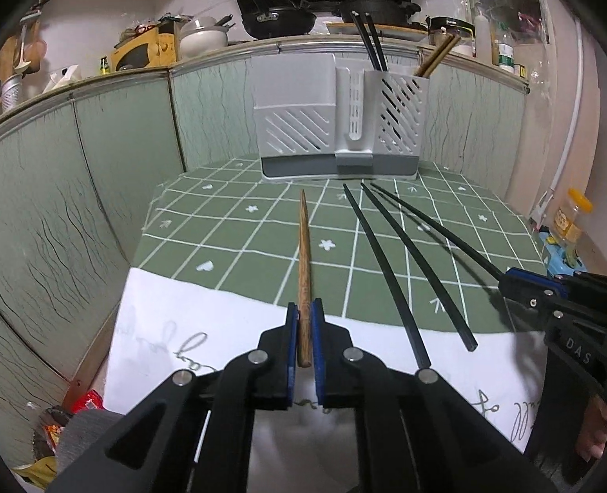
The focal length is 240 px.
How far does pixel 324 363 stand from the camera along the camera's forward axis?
71 mm

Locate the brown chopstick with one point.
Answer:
(304,242)

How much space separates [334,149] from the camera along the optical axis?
311 millimetres

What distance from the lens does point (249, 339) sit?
0.145 metres

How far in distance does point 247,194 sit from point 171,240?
0.120m

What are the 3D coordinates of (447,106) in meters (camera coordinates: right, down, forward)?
(0.466, -0.456, 0.581)

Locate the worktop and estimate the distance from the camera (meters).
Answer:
(263, 234), 0.236 meters

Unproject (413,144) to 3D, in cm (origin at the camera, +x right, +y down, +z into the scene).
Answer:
(16.3, -15.1, 30.8)

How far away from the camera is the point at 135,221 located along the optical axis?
2.247 feet

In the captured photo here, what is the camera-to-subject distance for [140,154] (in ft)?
2.150

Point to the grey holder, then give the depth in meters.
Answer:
(339, 124), 0.292 meters

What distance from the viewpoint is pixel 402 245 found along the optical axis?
21.4 centimetres

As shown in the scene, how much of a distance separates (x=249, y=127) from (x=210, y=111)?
17.1 cm

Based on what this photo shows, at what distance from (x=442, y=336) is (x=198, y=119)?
0.980 m

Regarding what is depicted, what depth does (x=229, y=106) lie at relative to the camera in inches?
28.83

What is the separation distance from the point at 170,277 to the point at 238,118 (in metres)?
0.759

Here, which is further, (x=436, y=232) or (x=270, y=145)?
(x=270, y=145)

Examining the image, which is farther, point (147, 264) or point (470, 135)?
point (470, 135)

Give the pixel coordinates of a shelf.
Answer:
(118, 71)

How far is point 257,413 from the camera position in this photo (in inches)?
4.14

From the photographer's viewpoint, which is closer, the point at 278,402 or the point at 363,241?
the point at 278,402

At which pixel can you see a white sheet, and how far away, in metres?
[208, 320], 0.155 metres
